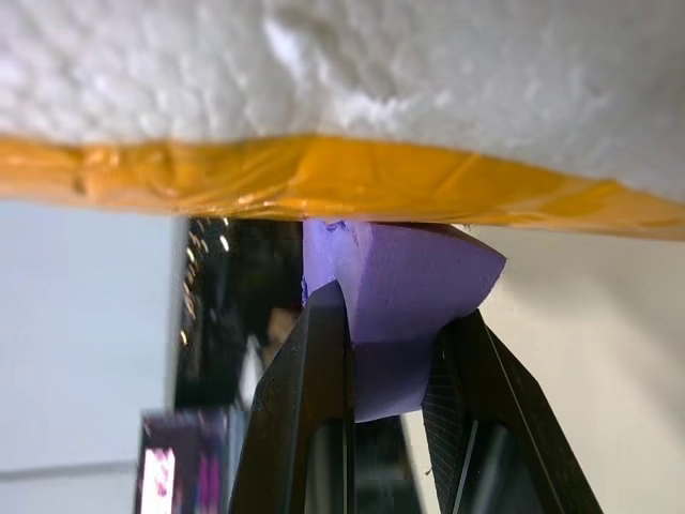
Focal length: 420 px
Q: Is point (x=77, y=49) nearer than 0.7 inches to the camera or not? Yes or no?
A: no
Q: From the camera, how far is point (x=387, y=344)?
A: about 2.9 inches
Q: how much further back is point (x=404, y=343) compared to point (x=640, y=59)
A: about 1.2 inches
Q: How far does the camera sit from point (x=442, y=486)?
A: about 2.9 inches
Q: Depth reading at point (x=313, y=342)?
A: about 2.6 inches
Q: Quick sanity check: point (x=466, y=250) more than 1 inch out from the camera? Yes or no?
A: yes
